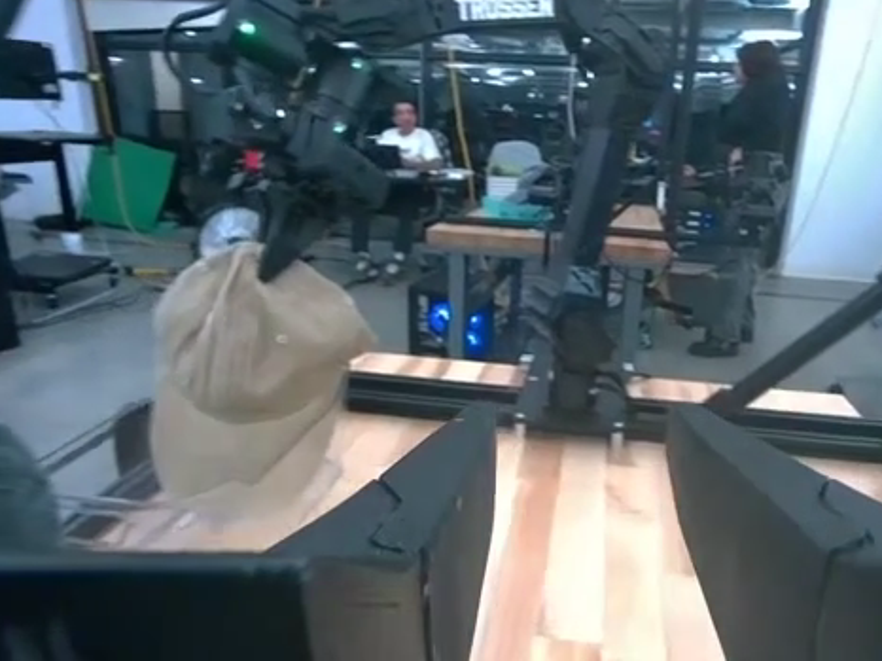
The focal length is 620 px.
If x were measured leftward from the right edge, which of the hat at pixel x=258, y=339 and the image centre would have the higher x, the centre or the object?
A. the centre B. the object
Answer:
B. the object
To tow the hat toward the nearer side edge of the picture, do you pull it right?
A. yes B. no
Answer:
B. no
